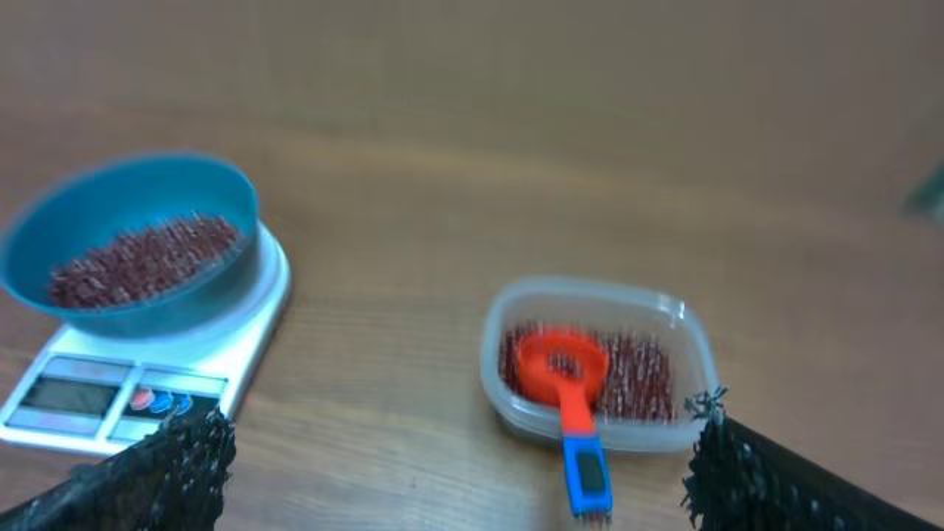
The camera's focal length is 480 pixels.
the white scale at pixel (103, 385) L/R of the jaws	Left
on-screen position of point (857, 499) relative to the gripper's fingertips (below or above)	Below
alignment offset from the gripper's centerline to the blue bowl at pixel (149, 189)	Left by 276mm / down by 41mm
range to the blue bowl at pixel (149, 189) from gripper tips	428mm
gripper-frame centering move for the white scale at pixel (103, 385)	Left by 270mm / down by 157mm
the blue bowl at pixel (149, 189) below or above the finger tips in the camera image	Above
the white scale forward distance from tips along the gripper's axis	207mm
